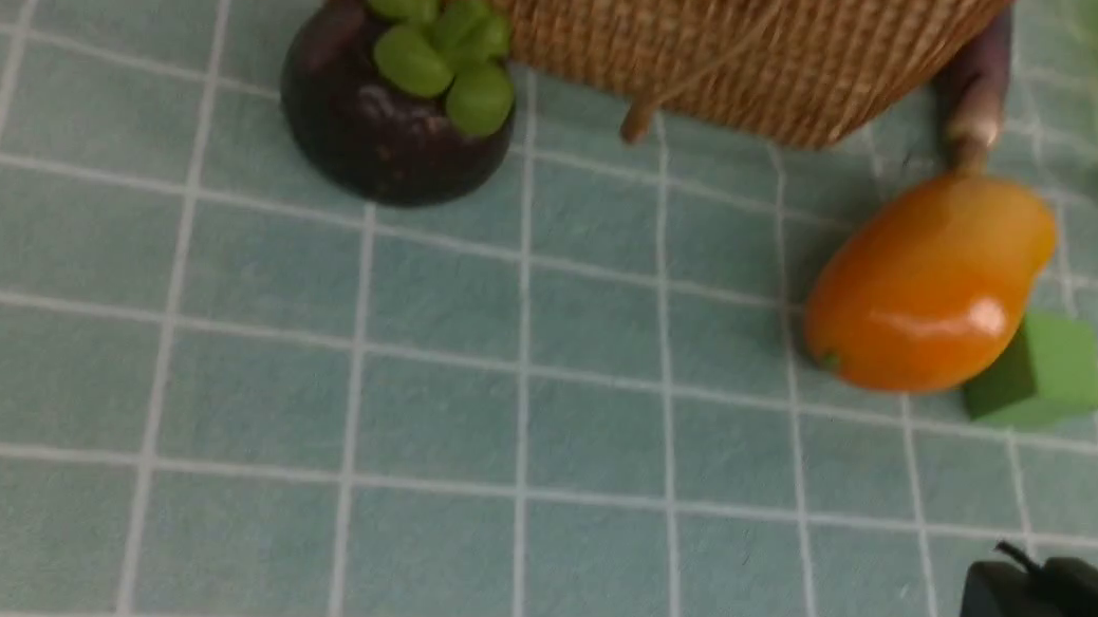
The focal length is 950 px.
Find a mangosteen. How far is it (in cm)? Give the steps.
Position in the image: (397, 85)
Endpoints: (282, 102), (513, 102)
Span in the image = 513 - 282 = 231 px
True span ≈ 7.0 cm
Distance = focal length * true span / span in the image = 950 * 7.0 / 231 = 28.8 cm
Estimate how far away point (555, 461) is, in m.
0.301
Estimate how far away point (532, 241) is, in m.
0.332
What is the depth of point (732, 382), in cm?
34.8
